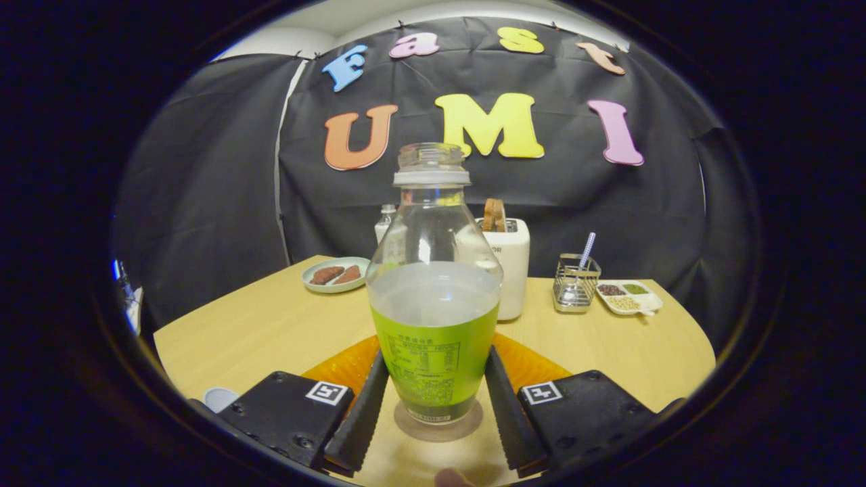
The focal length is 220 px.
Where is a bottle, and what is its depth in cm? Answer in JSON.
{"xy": [434, 271], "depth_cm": 8.5}
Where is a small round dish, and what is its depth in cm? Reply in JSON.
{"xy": [329, 288], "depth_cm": 43.3}
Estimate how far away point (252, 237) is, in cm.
68.1
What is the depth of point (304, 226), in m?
0.795
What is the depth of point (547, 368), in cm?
8.5
